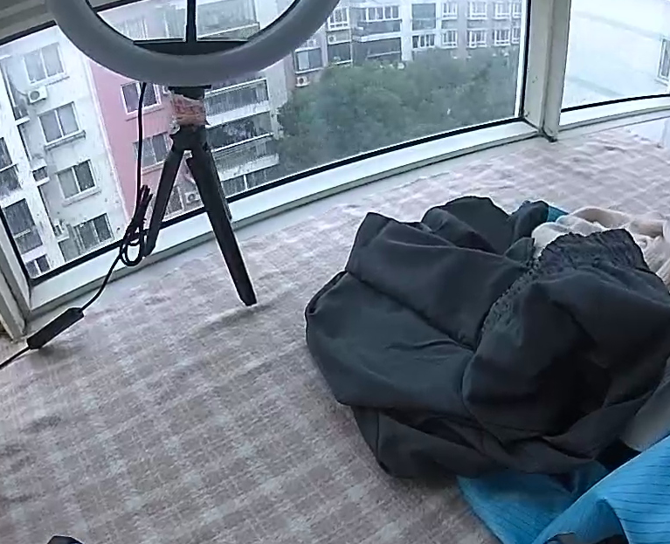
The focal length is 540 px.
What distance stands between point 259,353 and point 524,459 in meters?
0.26

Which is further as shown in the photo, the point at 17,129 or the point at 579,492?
the point at 17,129

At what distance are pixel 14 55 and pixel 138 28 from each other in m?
0.14

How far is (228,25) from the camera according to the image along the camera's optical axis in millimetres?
589

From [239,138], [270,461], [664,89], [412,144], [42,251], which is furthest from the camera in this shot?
[664,89]

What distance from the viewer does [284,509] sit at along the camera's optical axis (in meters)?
0.35

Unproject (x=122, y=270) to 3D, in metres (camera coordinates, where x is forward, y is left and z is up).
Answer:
(0.609, 0.251, 0.009)

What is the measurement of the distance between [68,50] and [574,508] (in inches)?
23.98

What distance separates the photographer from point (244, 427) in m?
0.41

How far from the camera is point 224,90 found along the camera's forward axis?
63.5 centimetres

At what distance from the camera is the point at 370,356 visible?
1.373 feet

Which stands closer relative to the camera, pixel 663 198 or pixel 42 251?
pixel 42 251

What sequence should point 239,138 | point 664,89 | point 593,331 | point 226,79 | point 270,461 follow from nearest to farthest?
point 593,331 → point 270,461 → point 226,79 → point 239,138 → point 664,89

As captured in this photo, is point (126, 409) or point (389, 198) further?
point (389, 198)

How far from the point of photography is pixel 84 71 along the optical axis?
0.52m

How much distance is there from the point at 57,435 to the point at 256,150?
0.44m

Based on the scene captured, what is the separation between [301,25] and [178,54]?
0.350 feet

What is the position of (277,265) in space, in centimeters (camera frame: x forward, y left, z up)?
(60.3, 6.4, 0.7)

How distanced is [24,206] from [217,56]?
0.955 ft

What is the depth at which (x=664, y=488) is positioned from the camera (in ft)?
0.73

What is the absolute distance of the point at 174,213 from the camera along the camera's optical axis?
66.5 cm

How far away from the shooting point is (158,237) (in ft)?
2.11

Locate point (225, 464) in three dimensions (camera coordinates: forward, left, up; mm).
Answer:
(382, 83, -144)
